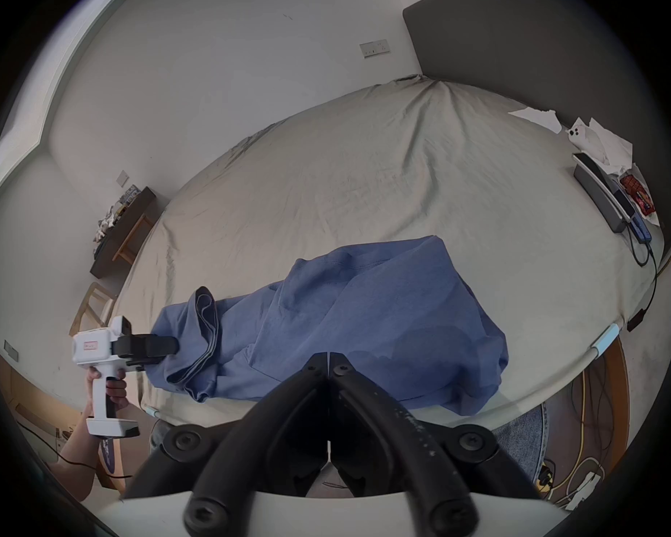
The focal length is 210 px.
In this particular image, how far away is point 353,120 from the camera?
0.57 metres

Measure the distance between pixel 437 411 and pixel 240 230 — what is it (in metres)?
0.45

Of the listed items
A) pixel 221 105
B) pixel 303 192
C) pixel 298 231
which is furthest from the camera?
pixel 221 105

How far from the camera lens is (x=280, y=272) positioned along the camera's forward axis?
28.8 centimetres

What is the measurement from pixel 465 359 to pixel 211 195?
87.1 cm

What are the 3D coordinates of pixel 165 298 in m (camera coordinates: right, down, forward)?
(-0.417, 0.077, 0.390)

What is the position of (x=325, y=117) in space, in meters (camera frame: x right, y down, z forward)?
(-0.040, -0.641, 0.724)

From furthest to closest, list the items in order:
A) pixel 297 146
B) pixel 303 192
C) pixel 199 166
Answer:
pixel 199 166
pixel 297 146
pixel 303 192

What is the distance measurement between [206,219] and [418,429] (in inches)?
26.54

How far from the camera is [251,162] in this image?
69.6 cm

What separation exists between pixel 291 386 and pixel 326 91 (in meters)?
1.44

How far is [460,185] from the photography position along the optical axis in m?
0.26

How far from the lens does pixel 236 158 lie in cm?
88.3

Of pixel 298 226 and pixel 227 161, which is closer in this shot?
pixel 298 226

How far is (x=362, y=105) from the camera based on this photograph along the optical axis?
67.4 cm

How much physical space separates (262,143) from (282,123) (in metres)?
0.29

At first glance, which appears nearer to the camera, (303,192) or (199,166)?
(303,192)

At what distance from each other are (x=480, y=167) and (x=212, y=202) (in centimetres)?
76.1

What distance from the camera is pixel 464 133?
32.9 cm

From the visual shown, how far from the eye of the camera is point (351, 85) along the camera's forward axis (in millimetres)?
931

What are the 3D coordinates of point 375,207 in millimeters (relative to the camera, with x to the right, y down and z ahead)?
(59, -90, 293)

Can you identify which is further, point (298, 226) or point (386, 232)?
point (298, 226)

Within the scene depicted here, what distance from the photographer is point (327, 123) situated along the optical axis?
656 millimetres
